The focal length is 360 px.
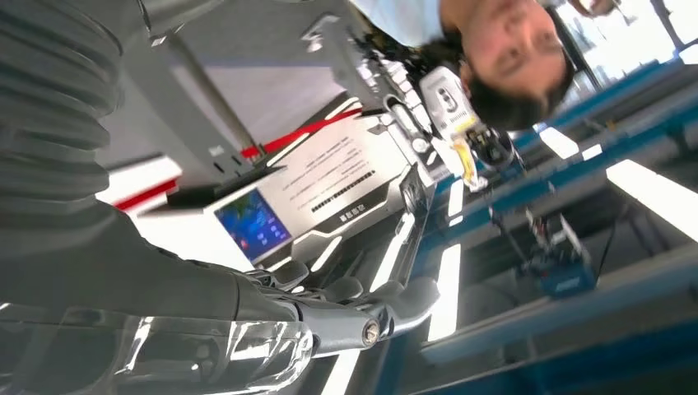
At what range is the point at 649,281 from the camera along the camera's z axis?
71.29 inches

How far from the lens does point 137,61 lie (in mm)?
1269

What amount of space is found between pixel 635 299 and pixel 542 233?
58.5cm

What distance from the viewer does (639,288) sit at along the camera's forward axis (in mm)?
1837

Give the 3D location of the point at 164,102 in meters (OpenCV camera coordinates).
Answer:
(-0.656, -0.356, 1.258)

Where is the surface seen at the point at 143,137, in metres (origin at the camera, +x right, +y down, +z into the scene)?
(-0.744, -0.237, 1.284)

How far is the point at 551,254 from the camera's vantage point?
190.7 centimetres

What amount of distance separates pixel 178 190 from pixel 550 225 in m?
1.841

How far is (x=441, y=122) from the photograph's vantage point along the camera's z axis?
1873 millimetres

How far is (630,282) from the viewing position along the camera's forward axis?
183.3 centimetres

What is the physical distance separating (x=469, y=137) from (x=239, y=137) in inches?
48.73

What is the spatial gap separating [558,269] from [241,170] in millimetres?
1664

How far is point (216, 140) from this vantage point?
1.331 meters

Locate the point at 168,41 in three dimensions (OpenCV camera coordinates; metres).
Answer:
(-0.924, -0.826, 1.810)

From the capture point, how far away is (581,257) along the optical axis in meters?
1.790

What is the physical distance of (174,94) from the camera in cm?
131.4
